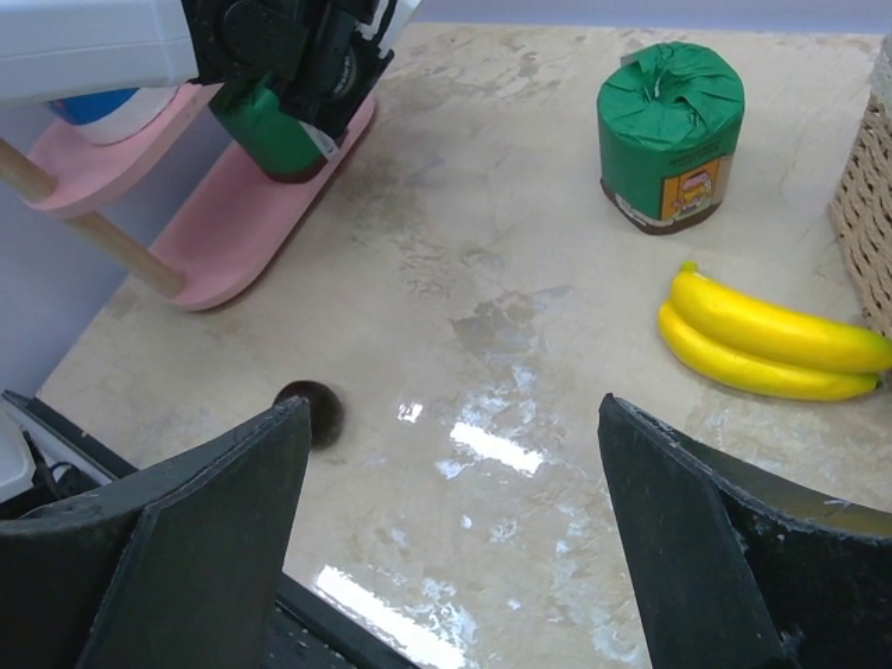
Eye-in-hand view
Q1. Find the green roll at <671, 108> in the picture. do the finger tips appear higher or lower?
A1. Lower.

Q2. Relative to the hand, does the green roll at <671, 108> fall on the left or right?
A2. Right.

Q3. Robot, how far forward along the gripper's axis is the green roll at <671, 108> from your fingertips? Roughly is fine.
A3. 33 cm.

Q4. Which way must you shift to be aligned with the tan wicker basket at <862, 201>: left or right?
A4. Right.

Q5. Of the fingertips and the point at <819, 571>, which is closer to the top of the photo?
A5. The fingertips.

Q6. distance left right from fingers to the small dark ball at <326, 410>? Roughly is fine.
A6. 11 cm left.

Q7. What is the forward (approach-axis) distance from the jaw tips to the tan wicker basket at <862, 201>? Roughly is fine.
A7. 26 cm.

